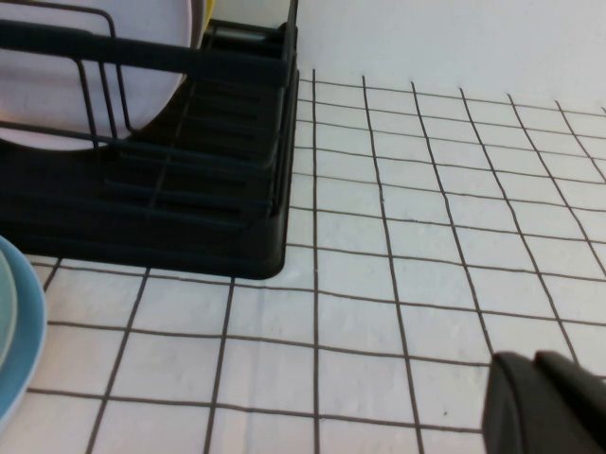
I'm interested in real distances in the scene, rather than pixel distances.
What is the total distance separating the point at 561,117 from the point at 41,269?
1.709 feet

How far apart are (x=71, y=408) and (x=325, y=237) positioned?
197mm

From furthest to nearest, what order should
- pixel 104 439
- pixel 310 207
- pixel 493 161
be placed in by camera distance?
pixel 493 161, pixel 310 207, pixel 104 439

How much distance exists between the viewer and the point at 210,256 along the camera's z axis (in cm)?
36.1

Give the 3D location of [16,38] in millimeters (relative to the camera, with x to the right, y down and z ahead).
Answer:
(-142, -100, 294)

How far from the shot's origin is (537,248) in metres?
0.43

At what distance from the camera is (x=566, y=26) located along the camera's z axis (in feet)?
1.89

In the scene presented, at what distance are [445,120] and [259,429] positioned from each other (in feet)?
1.26

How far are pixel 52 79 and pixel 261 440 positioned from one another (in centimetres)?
26.4

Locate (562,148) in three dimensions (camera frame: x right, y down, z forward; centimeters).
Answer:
(25.7, -8.2, 55.5)

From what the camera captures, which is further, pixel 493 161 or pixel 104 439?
pixel 493 161

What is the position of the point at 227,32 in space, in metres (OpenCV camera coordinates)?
(-0.067, -0.201, 0.573)

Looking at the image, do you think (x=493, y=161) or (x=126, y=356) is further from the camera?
(x=493, y=161)

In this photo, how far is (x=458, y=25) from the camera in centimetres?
57.5

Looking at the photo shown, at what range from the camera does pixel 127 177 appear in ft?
1.33

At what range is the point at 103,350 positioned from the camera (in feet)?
1.03

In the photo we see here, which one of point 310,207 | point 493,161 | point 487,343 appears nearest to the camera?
point 487,343

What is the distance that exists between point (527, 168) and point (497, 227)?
4.08 inches

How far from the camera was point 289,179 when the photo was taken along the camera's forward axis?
445 mm

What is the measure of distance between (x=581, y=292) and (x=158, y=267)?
0.952 feet

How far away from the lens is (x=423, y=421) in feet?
1.02

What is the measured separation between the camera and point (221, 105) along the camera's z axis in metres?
0.50

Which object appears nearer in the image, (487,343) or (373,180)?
(487,343)
